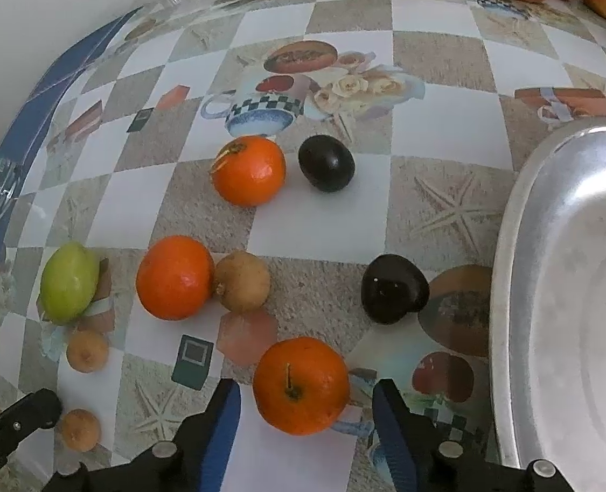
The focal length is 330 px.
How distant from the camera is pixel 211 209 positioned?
0.181 metres

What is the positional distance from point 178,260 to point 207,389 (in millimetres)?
63

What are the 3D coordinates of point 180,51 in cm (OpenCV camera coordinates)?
(-11.5, -19.4, 26.5)

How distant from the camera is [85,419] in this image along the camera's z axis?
13.9 cm

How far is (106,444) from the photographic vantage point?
14.4 centimetres

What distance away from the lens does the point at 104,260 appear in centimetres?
19.2

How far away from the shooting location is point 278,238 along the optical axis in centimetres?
16.3

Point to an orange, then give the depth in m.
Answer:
(300, 385), 0.106 m

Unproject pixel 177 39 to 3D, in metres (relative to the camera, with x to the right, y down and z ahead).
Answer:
(-0.126, -0.221, 0.276)

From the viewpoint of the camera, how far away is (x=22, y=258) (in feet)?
0.757

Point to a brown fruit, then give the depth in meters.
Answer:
(242, 281), 0.135 meters

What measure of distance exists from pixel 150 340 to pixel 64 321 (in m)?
0.067

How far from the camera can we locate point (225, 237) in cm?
17.1

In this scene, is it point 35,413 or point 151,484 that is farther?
point 35,413

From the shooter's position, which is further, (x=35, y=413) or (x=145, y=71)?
(x=145, y=71)

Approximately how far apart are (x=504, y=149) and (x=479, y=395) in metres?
0.128

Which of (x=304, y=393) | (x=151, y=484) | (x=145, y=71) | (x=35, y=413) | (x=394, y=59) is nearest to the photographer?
(x=151, y=484)

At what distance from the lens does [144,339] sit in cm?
16.1

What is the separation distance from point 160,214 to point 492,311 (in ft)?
0.601

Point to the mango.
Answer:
(68, 281)

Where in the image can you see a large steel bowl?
[547,191]
